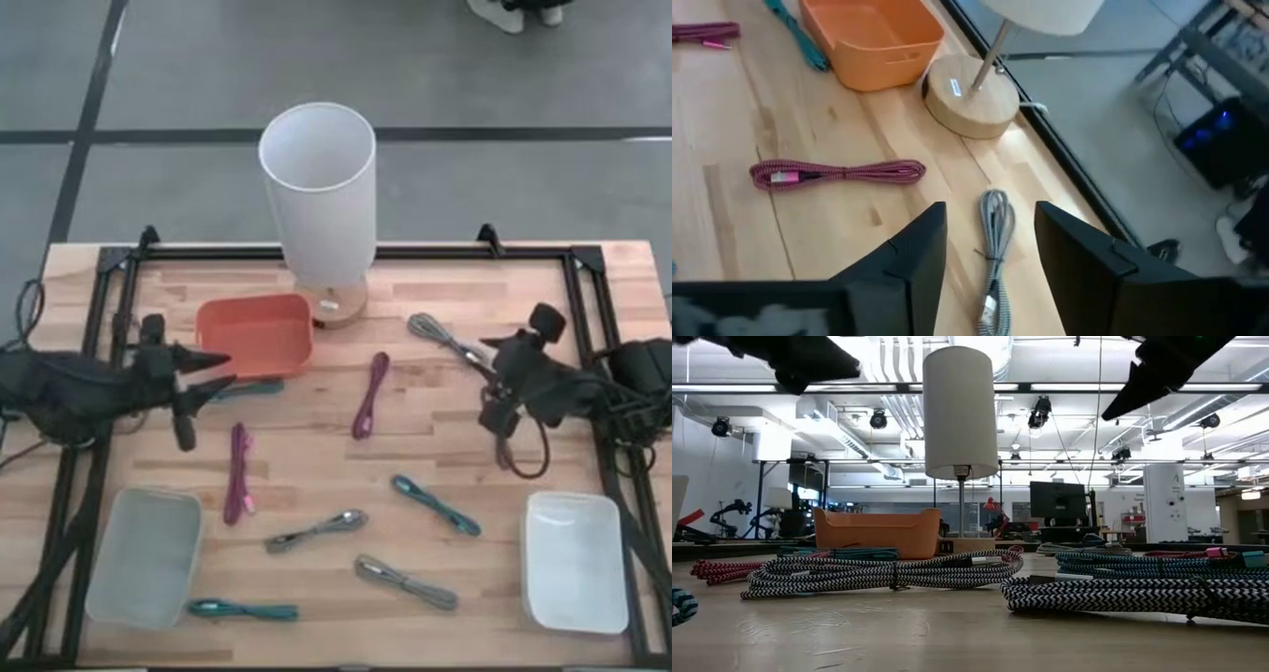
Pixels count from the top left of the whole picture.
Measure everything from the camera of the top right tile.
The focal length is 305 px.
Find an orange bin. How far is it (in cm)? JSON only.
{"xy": [873, 37], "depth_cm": 45.9}
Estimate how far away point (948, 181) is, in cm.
36.6
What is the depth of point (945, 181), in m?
0.365
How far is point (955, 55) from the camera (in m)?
0.456
